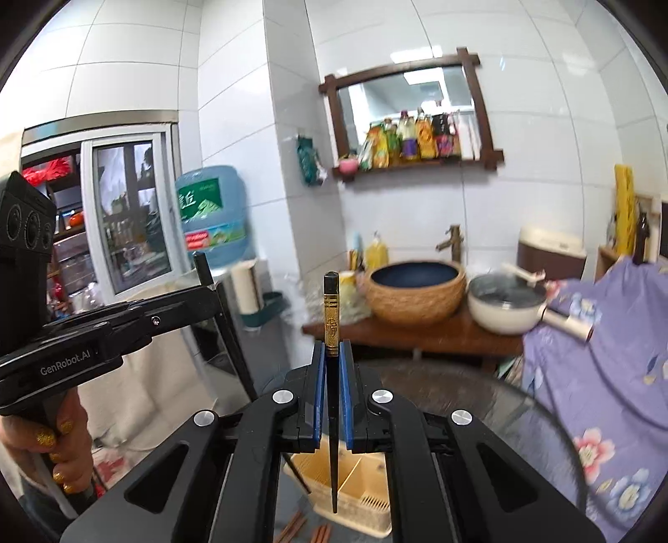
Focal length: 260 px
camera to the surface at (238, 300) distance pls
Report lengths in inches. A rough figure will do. Maybe 34 inches.
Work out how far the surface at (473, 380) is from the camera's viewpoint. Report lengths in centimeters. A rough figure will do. 53 centimeters from the camera.
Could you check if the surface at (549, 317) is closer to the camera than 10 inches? no
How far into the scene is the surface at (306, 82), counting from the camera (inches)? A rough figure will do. Its depth is about 37 inches.
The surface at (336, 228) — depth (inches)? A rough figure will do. Estimated at 47 inches.
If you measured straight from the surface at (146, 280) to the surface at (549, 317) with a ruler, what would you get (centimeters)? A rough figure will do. 149 centimeters
